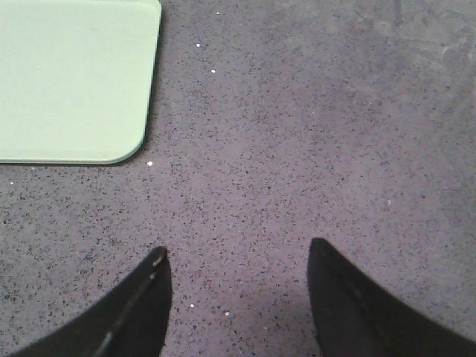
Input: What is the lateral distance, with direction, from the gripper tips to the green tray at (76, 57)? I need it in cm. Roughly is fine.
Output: Left 19 cm
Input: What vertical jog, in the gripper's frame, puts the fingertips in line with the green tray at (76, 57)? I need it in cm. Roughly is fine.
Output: Up 4 cm
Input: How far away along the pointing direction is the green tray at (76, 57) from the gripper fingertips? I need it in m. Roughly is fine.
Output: 0.34 m
